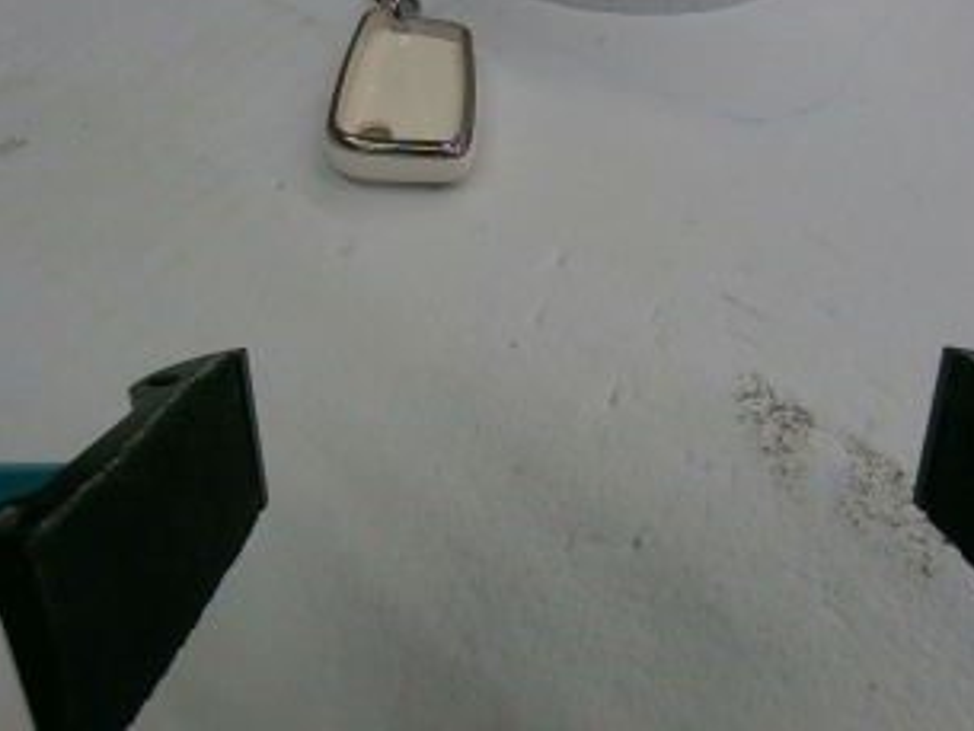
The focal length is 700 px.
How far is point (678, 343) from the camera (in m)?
0.17
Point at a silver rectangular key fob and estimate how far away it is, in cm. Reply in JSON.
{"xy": [407, 94], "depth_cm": 19.9}
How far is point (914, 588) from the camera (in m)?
0.14
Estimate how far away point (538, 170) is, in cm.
19.8
